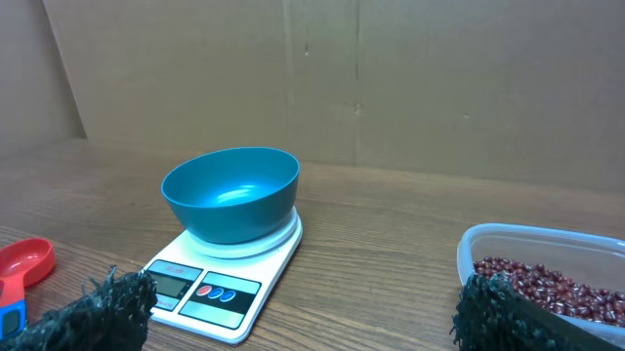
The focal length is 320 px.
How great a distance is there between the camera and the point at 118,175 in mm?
672

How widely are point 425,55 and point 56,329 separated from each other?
575mm

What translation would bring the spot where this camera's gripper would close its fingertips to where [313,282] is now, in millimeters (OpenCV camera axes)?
(5, 87, 262)

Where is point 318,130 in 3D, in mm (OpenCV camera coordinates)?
(18, -90, 652)

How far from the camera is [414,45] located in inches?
20.81

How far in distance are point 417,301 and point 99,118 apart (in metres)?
0.94

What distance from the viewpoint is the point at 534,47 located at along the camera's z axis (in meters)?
0.47

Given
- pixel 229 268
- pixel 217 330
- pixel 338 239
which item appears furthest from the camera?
pixel 338 239

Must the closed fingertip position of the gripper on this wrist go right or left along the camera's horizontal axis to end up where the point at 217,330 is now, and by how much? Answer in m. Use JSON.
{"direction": "left", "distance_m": 0.085}

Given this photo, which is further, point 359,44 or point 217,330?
point 359,44

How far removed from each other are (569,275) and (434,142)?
12.63 inches

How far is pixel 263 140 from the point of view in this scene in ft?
2.33

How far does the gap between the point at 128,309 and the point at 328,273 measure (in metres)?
0.31

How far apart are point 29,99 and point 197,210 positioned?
844 mm

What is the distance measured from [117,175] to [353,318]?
590 millimetres

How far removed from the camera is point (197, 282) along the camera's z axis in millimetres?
337

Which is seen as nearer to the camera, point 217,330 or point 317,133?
point 217,330

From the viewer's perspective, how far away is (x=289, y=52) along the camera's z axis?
61.1 centimetres

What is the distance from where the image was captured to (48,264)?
1.253 ft

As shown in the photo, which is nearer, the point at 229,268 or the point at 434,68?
the point at 229,268

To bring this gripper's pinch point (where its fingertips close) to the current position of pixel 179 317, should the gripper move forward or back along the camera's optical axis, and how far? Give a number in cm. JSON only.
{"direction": "forward", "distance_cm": 20.8}

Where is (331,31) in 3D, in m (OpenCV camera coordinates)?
(0.039, -0.256, 0.567)

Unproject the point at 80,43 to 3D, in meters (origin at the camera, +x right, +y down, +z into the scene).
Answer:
(-0.580, -0.331, 0.792)

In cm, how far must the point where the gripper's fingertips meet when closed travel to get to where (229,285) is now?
26.4

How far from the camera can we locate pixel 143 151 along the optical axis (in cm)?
79.8

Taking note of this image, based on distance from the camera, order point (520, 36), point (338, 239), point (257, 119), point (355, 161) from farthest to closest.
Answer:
point (257, 119) > point (355, 161) > point (520, 36) > point (338, 239)

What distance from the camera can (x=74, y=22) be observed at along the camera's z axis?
30.43 inches
